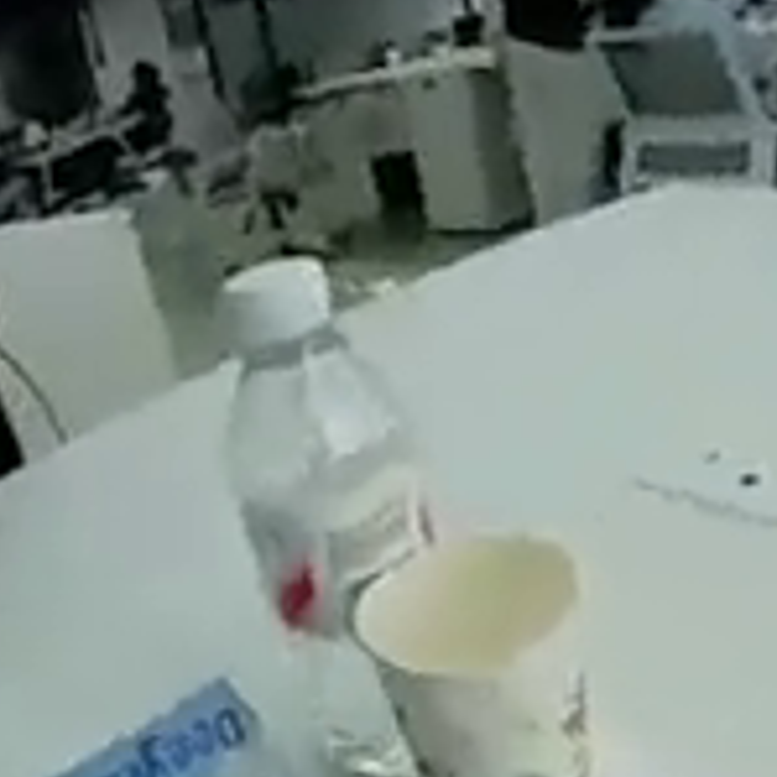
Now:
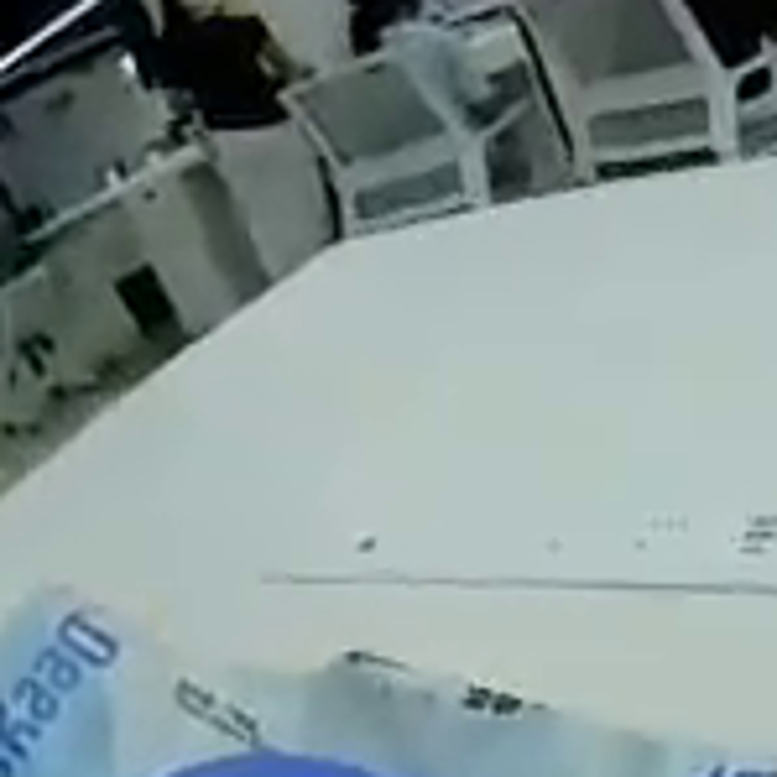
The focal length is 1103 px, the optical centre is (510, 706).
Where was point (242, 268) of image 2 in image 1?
[507, 181]
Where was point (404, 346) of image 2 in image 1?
[761, 301]
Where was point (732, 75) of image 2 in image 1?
out of view
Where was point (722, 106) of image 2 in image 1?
out of view
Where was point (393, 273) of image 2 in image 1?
[736, 228]
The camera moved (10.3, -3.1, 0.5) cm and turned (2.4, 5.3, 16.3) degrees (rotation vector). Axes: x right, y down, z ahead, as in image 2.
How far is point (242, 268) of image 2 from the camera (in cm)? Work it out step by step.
Same point in image 1: (507, 181)
Lens distortion: too large to triangulate
Depth by eye ≈ 400.0 cm
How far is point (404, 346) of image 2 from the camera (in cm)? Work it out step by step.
Same point in image 1: (761, 301)
Lens distortion: too large to triangulate
Depth by eye ≈ 74.8 cm
